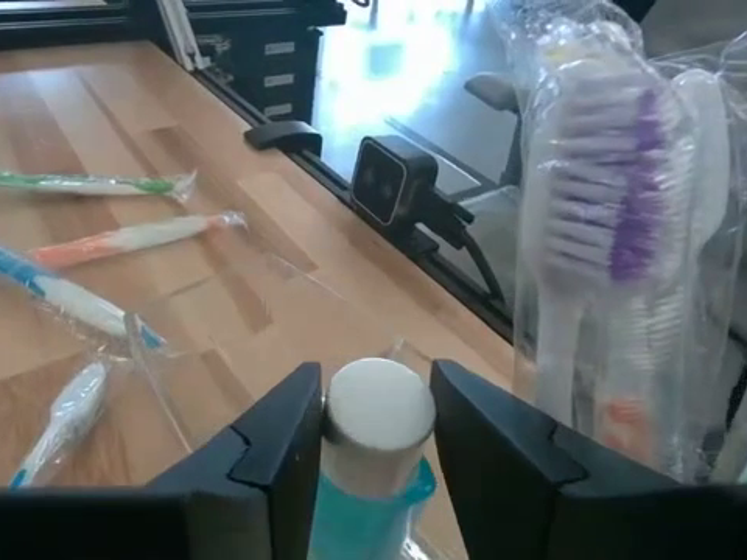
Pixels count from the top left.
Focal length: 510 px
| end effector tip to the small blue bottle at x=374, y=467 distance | 24 millimeters |
